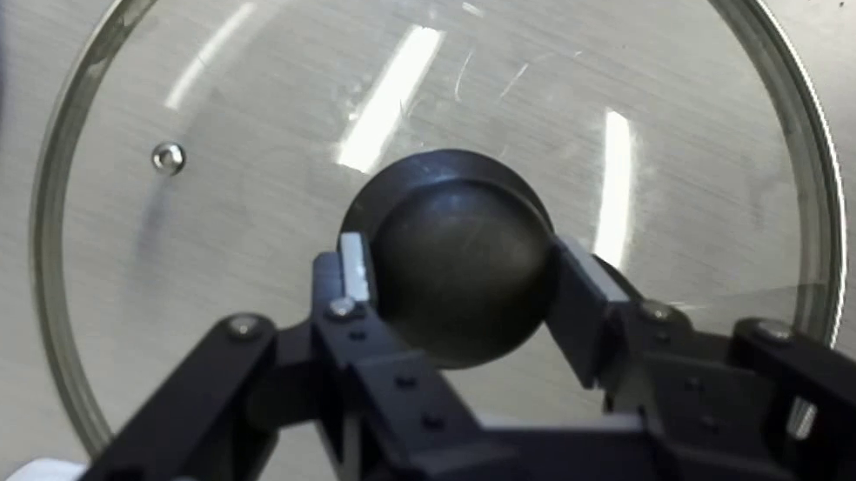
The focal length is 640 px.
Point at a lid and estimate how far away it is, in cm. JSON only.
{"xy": [357, 28], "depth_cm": 29.3}
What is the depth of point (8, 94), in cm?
31.1
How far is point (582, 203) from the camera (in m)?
0.304
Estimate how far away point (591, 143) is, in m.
0.298
